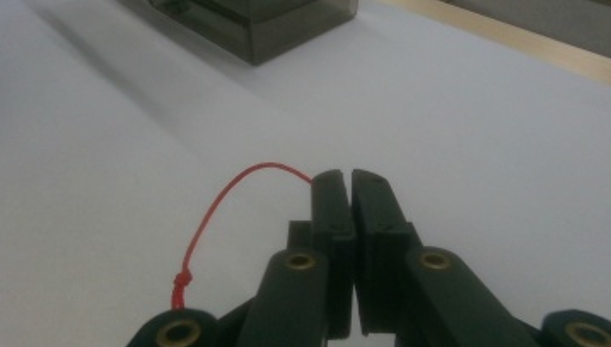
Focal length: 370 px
Which object has the greater depth, the spot at (418, 118) or the spot at (115, 248)?
The spot at (418, 118).
If you stretched a string from the spot at (115, 248) straight to the spot at (258, 19), how long would it be? No need to be exact.
~189 millimetres.
Checking: how far is the spot at (214, 139) from the spot at (599, 207)? No need to be exact.
~241 millimetres.
What distance is the spot at (84, 171) from the camera at? No need to be exact.
~229 millimetres.
Now determine: the spot at (241, 147) or the spot at (258, 19), which is farther from the camera?
The spot at (258, 19).
Find the real distance, not the image one, between the spot at (84, 171) and the spot at (418, 118). No need to be exact.
~223 millimetres.
Please report the distance between the lens and the spot at (214, 139). No need to be exact.
~249 millimetres.
How far into the scene is the spot at (599, 207), counting from the camera? No need to be exact.
~212 millimetres.
